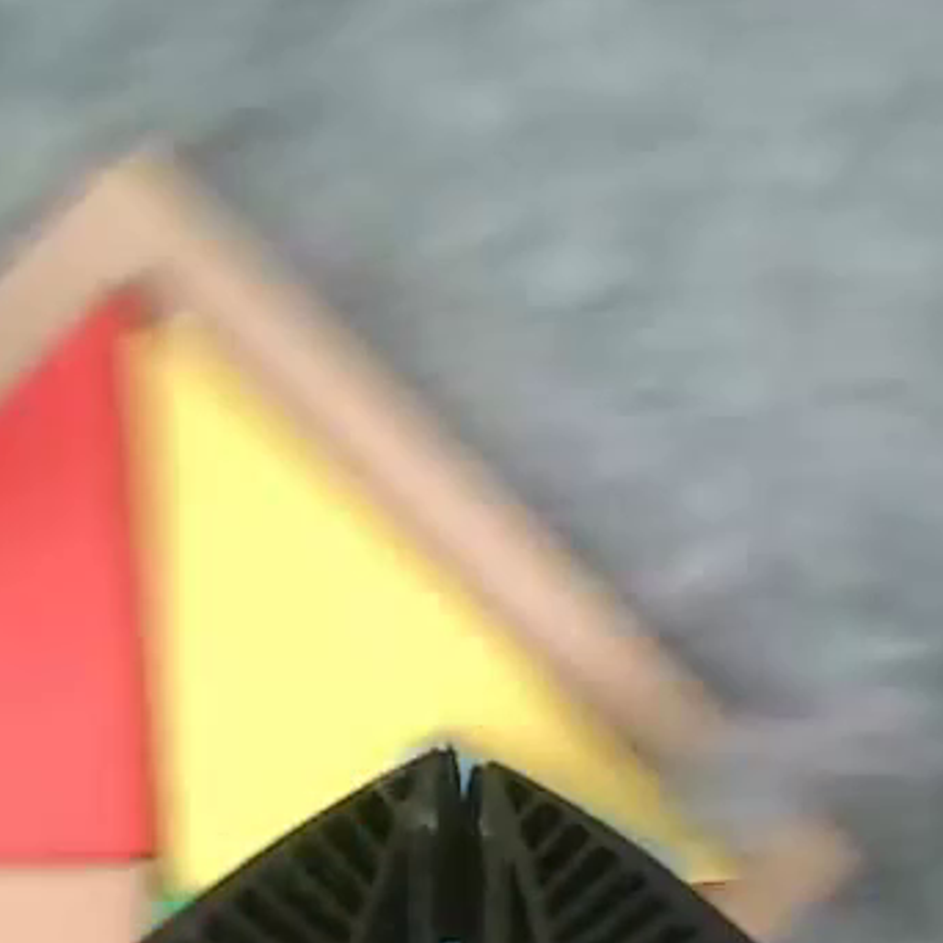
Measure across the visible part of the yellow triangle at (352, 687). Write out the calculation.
Actual span ≈ 5.0 cm
Endpoints: (168, 875), (456, 582)
Apparent span = √((456 - 168)² + (875 - 582)²) = 411 px
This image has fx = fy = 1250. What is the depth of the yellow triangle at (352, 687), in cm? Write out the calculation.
Distance = focal length · actual span / apparent span = 1250 · 5.0 / 411 = 15.2 cm
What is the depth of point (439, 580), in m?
0.153
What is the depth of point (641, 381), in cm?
16.1
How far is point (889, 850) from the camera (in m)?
0.170
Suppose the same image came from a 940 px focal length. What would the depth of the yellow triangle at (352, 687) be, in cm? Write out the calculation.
Distance = focal length · actual span / apparent span = 940 · 5.0 / 411 = 11.4 cm
